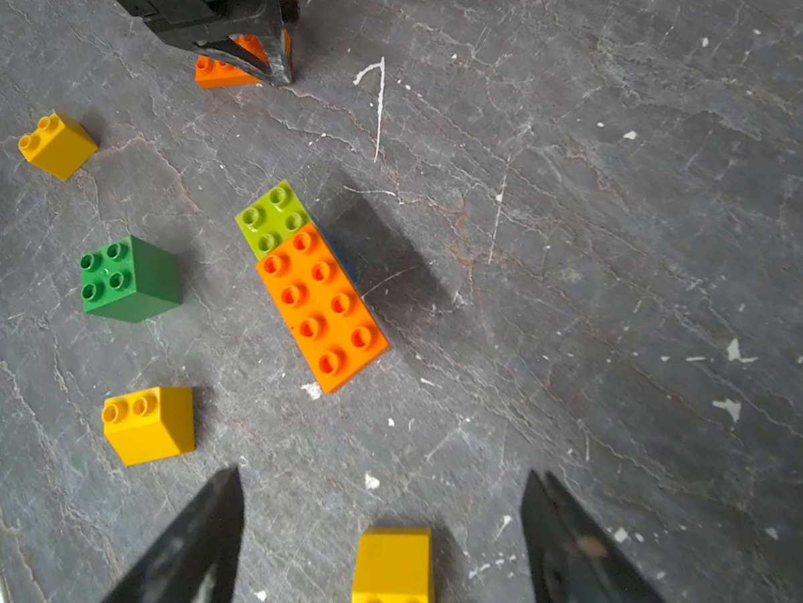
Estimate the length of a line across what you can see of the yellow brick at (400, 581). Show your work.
True span ≈ 3.3 cm
Edge pixels: (353, 581), (432, 581)
Span in the image = 432 - 353 = 79 px
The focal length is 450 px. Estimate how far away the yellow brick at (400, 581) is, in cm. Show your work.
Distance = focal length × true span / span in the image = 450 × 3.3 / 79 = 18.8 cm
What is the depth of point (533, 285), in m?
0.238
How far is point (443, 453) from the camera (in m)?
0.223
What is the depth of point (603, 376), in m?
0.219
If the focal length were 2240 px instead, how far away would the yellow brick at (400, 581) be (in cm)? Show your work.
Distance = focal length × true span / span in the image = 2240 × 3.3 / 79 = 93.6 cm
